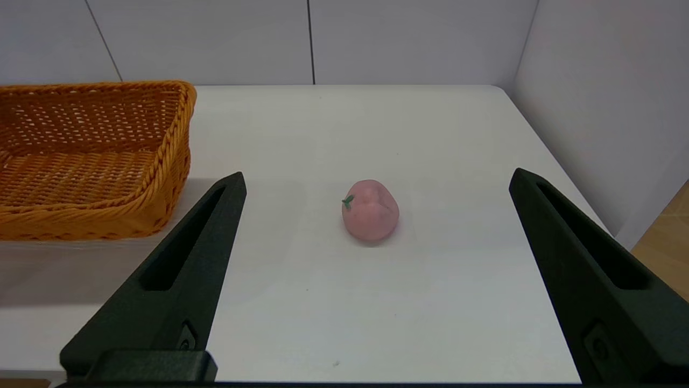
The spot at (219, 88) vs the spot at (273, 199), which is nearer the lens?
The spot at (273, 199) sits closer.
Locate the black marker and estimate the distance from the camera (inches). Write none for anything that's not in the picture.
none
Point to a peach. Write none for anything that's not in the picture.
(370, 209)
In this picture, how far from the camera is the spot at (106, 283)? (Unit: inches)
It's about 16.9 inches away.
